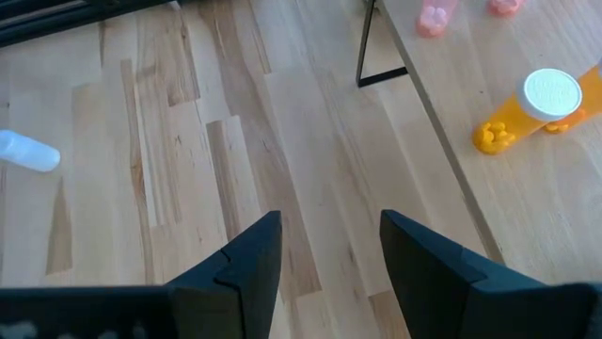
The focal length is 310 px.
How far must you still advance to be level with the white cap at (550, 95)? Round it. 6 cm
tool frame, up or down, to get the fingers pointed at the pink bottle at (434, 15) up
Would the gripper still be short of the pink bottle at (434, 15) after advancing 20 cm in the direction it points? no
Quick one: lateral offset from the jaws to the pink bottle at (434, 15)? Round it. right 9 cm
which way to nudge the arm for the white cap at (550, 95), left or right right
